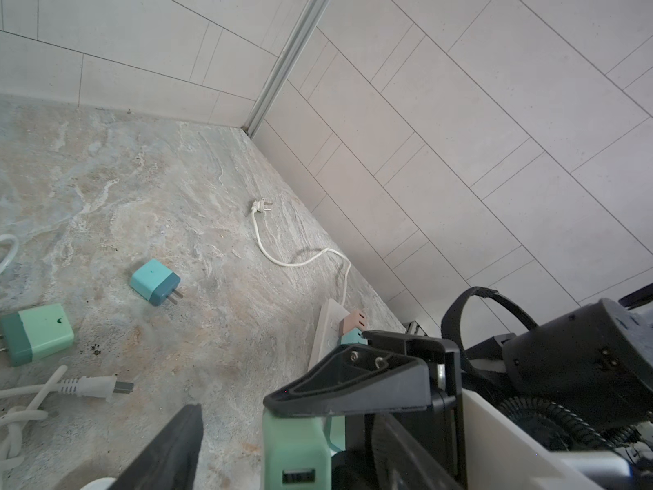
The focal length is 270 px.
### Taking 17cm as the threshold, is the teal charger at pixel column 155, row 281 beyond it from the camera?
yep

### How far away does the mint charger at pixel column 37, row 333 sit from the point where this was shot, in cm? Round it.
21cm

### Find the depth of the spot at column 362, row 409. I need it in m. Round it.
0.13m

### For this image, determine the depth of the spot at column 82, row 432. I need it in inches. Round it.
8in

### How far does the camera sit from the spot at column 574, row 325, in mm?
186mm

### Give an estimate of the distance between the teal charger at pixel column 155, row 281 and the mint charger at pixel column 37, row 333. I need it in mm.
120mm

